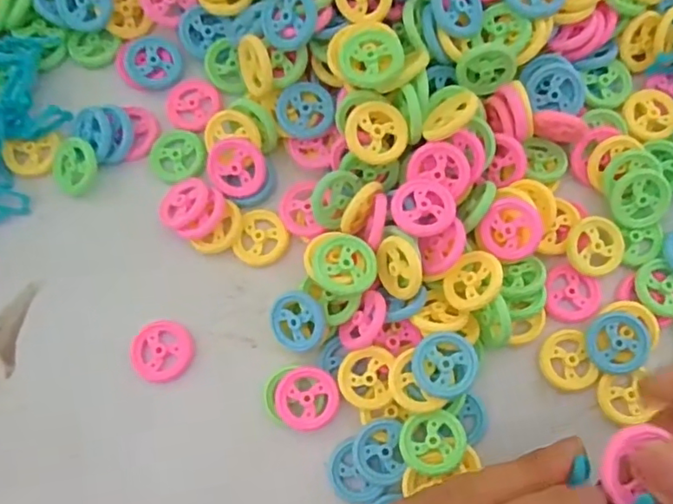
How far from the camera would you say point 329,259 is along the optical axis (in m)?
0.267

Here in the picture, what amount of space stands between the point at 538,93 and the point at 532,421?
0.167m

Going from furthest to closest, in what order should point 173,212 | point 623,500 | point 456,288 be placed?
1. point 173,212
2. point 456,288
3. point 623,500

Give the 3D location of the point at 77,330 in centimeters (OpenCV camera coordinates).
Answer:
(-13.3, 4.1, 30.5)

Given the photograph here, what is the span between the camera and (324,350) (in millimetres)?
280

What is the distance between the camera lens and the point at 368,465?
25.7cm

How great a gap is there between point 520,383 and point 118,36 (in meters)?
0.292

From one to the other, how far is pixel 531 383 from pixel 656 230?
0.102 meters

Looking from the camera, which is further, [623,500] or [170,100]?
[170,100]

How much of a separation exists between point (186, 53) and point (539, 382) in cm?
26.1

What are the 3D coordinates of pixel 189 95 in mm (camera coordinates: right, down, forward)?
(-80, -85, 325)

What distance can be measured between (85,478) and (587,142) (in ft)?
0.996

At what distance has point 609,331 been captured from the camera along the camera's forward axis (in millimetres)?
262

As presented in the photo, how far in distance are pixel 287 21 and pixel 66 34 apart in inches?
5.41

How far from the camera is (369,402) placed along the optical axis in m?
0.266

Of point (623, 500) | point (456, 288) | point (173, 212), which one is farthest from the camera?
point (173, 212)

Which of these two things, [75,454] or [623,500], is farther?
[75,454]

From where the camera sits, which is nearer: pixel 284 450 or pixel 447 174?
pixel 447 174

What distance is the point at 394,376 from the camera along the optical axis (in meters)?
0.256

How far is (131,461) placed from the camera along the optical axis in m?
0.291

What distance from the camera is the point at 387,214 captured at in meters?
0.268

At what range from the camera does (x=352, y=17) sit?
286 millimetres

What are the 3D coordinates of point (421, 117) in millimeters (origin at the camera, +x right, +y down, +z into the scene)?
(41, -64, 271)
